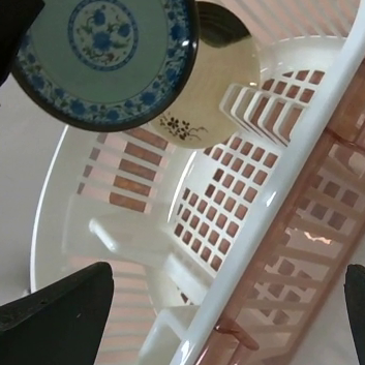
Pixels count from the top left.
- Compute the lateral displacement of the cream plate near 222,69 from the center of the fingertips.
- Left: 19 mm
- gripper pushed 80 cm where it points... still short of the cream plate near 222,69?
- No
